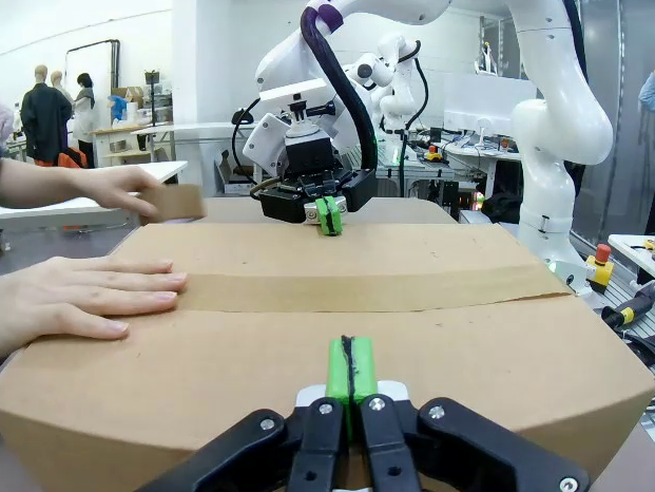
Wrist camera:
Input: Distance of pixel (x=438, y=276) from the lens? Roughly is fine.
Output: 0.23 m
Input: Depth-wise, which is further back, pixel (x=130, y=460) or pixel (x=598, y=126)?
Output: Pixel (x=598, y=126)
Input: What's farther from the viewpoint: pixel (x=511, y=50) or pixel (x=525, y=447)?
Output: Pixel (x=511, y=50)
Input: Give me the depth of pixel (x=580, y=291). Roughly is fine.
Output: 0.70 m
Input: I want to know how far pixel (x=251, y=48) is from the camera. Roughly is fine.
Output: 4.61 m
